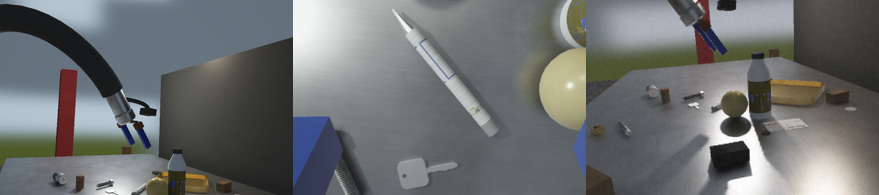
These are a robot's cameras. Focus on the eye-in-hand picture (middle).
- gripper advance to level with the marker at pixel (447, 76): 12.3 centimeters
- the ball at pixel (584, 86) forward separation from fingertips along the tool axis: 7.8 centimeters
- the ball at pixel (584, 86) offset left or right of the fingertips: right 8.7 centimeters
